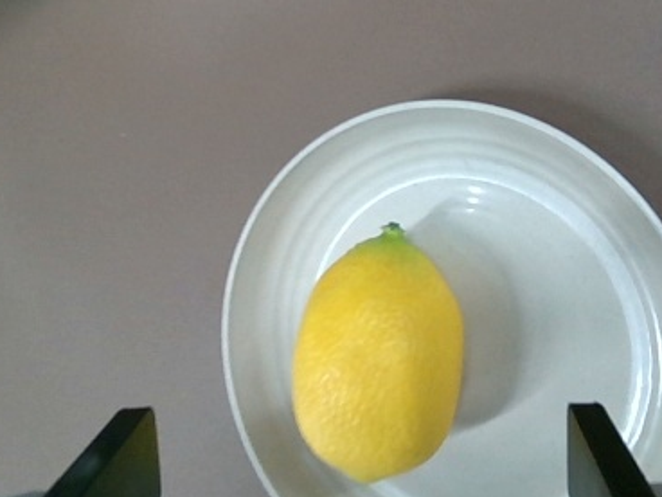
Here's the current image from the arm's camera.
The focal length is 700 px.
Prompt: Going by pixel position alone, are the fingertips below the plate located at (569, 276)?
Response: yes

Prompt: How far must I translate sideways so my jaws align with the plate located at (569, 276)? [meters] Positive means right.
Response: 0.071

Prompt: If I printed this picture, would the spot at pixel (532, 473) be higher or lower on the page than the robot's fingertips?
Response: lower

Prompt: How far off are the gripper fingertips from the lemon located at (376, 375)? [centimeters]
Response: 6.8

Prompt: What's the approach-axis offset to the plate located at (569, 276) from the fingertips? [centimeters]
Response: 9.7

